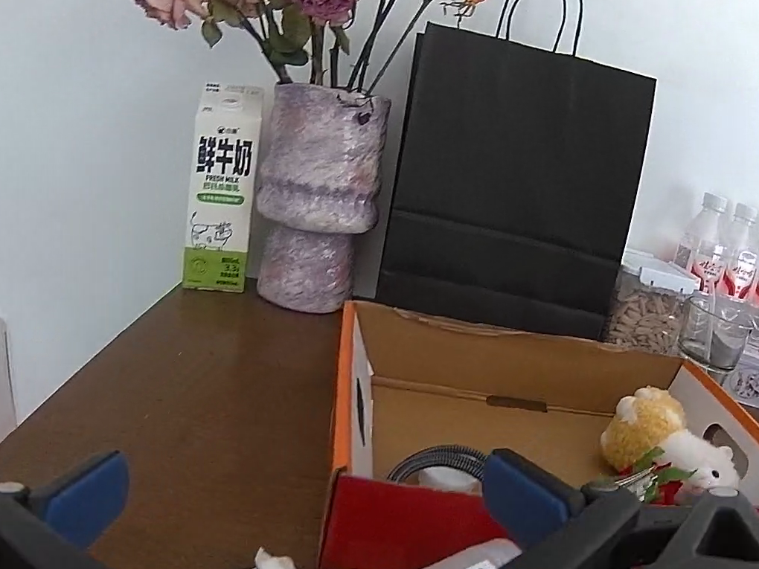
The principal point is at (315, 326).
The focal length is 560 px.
Input: Write the position of the plush toy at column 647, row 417 relative to the camera as x, y, z, in cm, using the axes x right, y down, z forward.
Output: (25.2, 7.4, 35.0)
